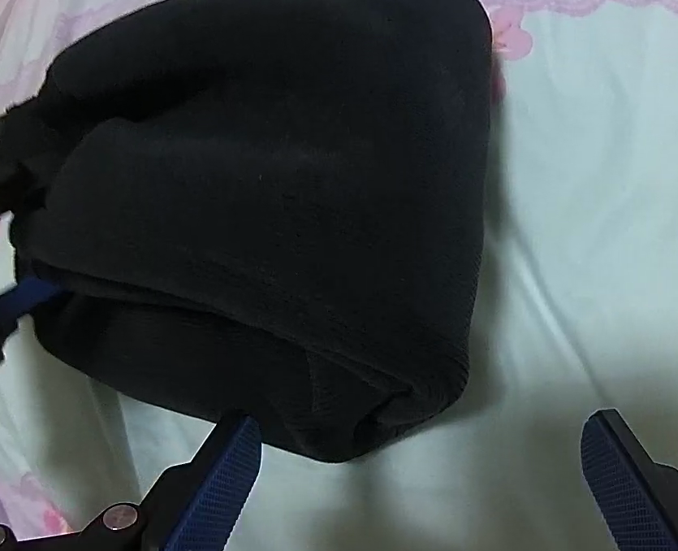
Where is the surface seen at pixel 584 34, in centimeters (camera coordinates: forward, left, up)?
(17.8, -10.1, 10.5)

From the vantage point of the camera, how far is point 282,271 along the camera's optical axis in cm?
13.6

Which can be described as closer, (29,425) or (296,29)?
(296,29)

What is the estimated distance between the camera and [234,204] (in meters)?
0.139

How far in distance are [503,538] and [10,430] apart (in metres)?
0.357

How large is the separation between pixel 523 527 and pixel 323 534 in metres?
0.081

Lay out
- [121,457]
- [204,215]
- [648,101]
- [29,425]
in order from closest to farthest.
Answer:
[204,215]
[648,101]
[121,457]
[29,425]

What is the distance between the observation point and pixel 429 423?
0.177 m

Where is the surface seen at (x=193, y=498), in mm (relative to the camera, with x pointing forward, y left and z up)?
(83, 28, -40)

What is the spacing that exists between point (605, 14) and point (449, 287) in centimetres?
14.6

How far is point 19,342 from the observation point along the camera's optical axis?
0.312 m

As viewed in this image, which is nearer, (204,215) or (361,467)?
(204,215)

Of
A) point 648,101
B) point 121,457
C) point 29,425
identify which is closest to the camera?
point 648,101

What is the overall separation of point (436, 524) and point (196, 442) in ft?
0.394

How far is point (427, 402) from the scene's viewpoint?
14.7 cm

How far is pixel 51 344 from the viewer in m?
0.236

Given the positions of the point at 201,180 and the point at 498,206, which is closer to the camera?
the point at 201,180

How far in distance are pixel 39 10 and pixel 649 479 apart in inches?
24.47

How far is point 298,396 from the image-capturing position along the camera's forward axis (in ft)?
0.562

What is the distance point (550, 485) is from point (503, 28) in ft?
0.622

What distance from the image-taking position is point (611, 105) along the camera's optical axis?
16.8cm

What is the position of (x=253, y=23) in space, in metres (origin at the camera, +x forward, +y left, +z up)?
(0.146, 0.030, 0.080)

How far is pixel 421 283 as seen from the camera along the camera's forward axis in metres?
0.139
